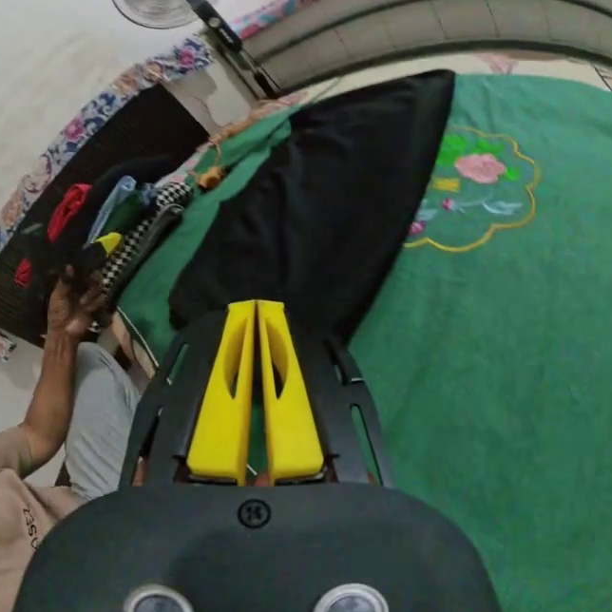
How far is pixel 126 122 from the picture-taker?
39.61 inches

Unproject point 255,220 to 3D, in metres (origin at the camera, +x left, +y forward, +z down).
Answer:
(0.099, 0.515, -0.171)

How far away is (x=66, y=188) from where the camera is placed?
901 millimetres

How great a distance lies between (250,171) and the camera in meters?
0.73

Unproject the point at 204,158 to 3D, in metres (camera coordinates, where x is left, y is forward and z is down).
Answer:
(0.440, 1.055, -0.679)

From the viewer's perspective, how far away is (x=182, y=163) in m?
1.30

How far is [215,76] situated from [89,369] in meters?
1.93

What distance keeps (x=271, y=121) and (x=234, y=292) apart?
2.627 feet

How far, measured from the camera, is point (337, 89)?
0.75 metres

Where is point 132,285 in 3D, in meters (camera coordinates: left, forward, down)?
(0.541, 0.724, -0.067)

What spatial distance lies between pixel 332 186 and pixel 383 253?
18.3 cm

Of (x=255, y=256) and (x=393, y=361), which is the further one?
(x=255, y=256)

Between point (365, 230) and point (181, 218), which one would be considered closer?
point (365, 230)

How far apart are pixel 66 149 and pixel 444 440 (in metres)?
1.69

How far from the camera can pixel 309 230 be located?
1.380 ft

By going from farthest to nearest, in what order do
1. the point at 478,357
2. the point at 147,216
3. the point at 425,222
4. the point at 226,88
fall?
the point at 226,88, the point at 147,216, the point at 425,222, the point at 478,357

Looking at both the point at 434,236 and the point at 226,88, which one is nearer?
the point at 434,236

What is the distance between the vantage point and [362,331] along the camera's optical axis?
306mm

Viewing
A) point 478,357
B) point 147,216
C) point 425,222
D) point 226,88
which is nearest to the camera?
point 478,357

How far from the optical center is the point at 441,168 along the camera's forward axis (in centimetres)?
37.0

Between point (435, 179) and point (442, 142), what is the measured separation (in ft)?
0.36

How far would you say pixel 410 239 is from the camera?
13.26 inches

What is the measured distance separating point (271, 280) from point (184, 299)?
0.658ft
